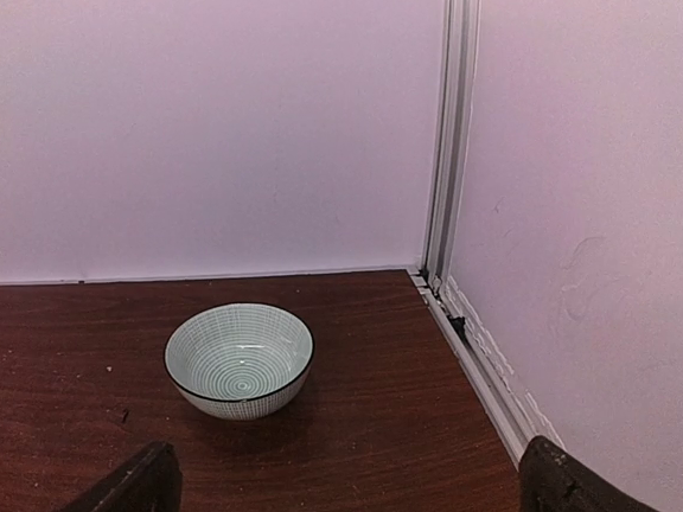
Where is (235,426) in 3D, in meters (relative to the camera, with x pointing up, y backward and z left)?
(-0.131, -0.283, 0.081)

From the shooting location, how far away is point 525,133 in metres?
0.340

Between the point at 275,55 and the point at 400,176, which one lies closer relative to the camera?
the point at 275,55

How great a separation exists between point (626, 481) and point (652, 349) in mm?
101

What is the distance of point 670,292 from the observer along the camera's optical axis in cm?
19.0

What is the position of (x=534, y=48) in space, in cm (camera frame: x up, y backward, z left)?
(19.1, -30.8, -17.8)

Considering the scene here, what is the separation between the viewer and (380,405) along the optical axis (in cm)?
31.0

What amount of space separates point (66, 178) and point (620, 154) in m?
0.576

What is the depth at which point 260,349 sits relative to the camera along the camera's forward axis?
31.7 centimetres

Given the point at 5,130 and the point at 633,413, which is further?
the point at 5,130

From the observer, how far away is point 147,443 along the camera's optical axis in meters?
0.256

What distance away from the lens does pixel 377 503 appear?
0.229 meters

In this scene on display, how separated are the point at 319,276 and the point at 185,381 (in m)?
0.250

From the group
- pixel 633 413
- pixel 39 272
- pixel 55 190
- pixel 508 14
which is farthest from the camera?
pixel 39 272

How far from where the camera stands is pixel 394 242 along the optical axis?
533 millimetres

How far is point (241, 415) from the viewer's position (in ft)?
0.808

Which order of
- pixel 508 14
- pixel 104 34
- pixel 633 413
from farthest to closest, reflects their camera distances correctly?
pixel 104 34
pixel 508 14
pixel 633 413

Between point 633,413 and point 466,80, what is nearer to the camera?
point 633,413

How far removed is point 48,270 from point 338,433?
46.4 cm

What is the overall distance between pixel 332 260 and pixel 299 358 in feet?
0.822

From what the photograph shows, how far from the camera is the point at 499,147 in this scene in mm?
389

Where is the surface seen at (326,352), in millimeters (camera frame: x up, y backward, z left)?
(-90, -367, 14)

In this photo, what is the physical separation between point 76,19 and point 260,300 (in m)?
0.405
